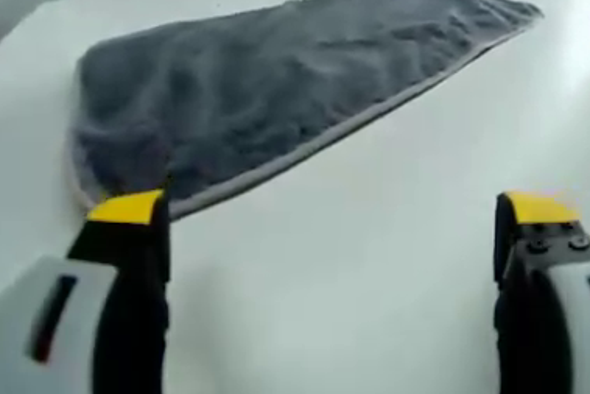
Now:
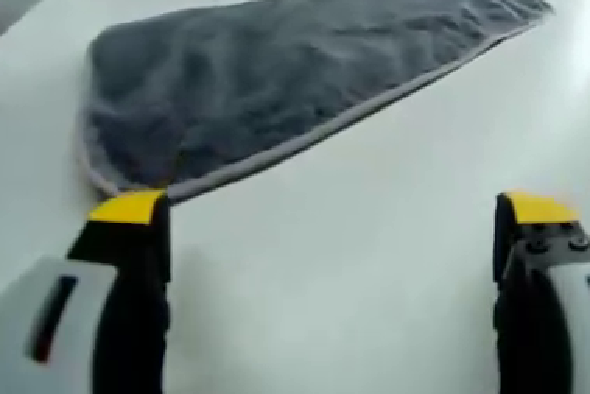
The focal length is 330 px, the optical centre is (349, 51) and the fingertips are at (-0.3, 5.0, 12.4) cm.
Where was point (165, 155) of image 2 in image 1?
[153, 177]
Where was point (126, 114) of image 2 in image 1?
[115, 133]
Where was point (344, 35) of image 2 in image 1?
[331, 48]
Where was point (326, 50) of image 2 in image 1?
[312, 65]
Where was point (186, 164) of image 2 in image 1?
[172, 187]
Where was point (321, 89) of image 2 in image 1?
[307, 106]
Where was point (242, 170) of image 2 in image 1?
[230, 189]
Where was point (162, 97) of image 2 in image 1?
[150, 114]
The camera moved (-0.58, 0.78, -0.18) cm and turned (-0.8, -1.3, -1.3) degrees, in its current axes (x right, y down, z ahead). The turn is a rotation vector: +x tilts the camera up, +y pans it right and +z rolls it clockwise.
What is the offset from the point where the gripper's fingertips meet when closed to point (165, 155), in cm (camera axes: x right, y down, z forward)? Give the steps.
In image 1: (153, 177)
Lens distortion: too large to triangulate
Estimated depth ≈ 16.7 cm
Right of the camera ≈ -11.0 cm
Down from the camera ≈ 6.2 cm
From the fingertips = (right, down, depth) − fingertips = (-11.0, 6.2, 16.7) − (-0.3, 5.0, 12.4) = (-10.7, 1.2, 4.3) cm
Would the fingertips close on that exact spot? no
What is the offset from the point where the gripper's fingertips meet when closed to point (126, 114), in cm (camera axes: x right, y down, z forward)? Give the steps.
In image 1: (115, 133)
Lens distortion: too large to triangulate
Estimated depth ≈ 19.5 cm
Right of the camera ≈ -16.1 cm
Down from the camera ≈ 4.6 cm
From the fingertips = (right, down, depth) − fingertips = (-16.1, 4.6, 19.5) − (-0.3, 5.0, 12.4) = (-15.8, -0.4, 7.1) cm
Would the fingertips close on that exact spot? no
